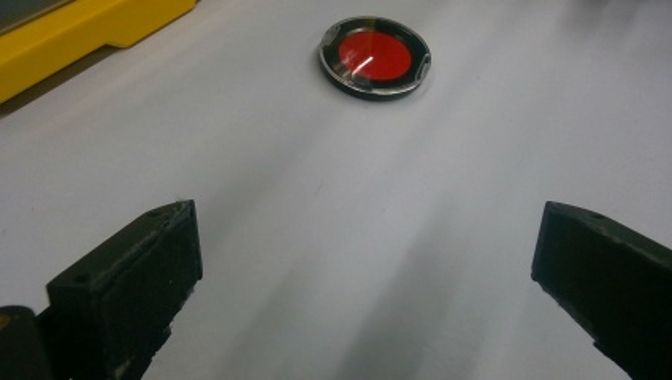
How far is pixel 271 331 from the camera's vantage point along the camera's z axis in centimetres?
12.7

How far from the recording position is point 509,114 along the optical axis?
0.628 feet

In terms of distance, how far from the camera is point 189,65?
0.188 m

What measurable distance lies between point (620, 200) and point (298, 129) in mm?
163

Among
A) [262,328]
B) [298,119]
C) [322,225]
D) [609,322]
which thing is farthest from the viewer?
[298,119]

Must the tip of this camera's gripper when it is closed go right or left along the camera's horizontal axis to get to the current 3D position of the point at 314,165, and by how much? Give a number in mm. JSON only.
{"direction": "left", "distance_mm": 20}

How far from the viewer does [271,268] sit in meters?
0.138

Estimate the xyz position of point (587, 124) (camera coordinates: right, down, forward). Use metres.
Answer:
(0.141, -0.037, 0.192)

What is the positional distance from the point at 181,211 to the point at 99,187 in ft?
0.314

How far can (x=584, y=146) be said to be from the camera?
0.602 ft

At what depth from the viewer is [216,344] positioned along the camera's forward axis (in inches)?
4.83

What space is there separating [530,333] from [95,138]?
206mm

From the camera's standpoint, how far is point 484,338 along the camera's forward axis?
132 mm

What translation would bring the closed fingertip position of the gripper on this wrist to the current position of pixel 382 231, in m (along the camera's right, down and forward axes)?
(0.011, 0.011, 0.037)

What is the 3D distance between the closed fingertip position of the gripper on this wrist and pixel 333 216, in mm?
40

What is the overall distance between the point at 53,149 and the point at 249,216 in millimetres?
96

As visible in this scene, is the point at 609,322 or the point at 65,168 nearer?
the point at 609,322

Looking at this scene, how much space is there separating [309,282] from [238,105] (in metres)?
0.098

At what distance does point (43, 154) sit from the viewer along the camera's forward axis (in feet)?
0.501

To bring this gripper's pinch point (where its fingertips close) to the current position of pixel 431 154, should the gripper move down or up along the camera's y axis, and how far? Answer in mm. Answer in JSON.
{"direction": "up", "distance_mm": 26}

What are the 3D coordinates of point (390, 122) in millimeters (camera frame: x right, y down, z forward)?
(29, -36, 182)

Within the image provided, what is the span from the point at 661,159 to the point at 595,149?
3.6 centimetres

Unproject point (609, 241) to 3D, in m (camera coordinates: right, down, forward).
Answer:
(0.056, 0.010, 0.069)

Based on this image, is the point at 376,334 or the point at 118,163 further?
the point at 118,163

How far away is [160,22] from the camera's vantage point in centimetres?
19.6

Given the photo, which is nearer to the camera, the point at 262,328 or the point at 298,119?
the point at 262,328

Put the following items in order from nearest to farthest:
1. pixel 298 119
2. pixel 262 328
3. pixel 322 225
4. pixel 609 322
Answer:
pixel 609 322
pixel 262 328
pixel 322 225
pixel 298 119
